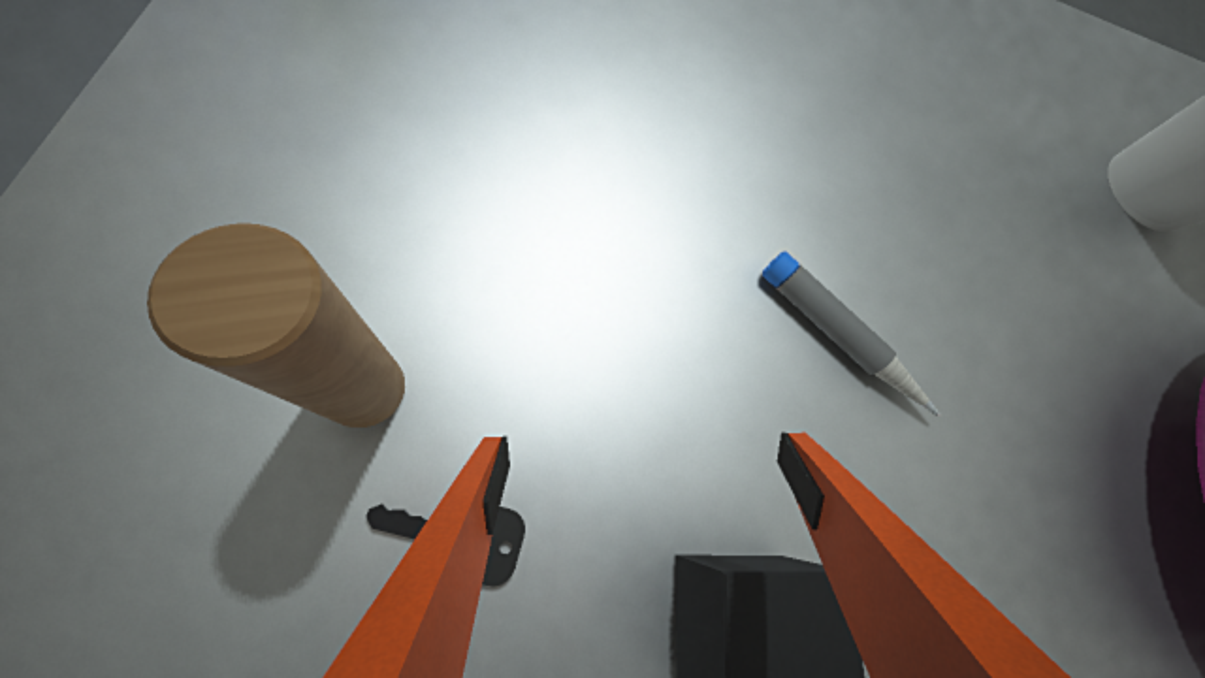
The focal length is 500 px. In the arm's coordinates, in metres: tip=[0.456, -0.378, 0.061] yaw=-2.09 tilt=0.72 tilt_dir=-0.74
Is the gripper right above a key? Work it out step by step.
Key: at (503, 533)
Spot straight below the gripper: (602, 461)
Error right in the picture ≈ -0.032 m
Error up in the picture ≈ -0.022 m
Picture right, in the arm's axes = (cos(yaw), sin(yaw)) = (cos(-2.09), sin(-2.09)) = (-0.496, -0.868)
Picture up, in the arm's axes = (-sin(yaw), cos(yaw)) = (0.868, -0.496)
Move = error right · picture right + error up · picture up = -0.032 · (-0.496, -0.868) + (-0.022) · (0.868, -0.496) = (-0.003, 0.039) m
New position = tip + move = (0.456, -0.378) + (-0.003, 0.039) = (0.453, -0.339) m
Distance to move = √((-0.003)² + 0.039²) = 0.039 m
Lined up (within 0.02 m)? 0.039 ≥ 0.02, so no
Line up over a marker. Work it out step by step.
Marker: at (842, 326)
Spot straight below the gripper: (602, 461)
Error right in the picture ≈ 0.094 m
Error up in the picture ≈ 0.050 m
Picture right, in the arm's axes = (cos(yaw), sin(yaw)) = (cos(-2.09), sin(-2.09)) = (-0.496, -0.868)
Picture up, in the arm's axes = (-sin(yaw), cos(yaw)) = (0.868, -0.496)
Move = error right · picture right + error up · picture up = 0.094 · (-0.496, -0.868) + 0.050 · (0.868, -0.496) = (-0.003, -0.106) m
New position = tip + move = (0.456, -0.378) + (-0.003, -0.106) = (0.453, -0.484) m
Distance to move = √((-0.003)² + (-0.106)²) = 0.106 m
Lined up to begin with (within 0.02 m)? 0.106 ≥ 0.02, so no
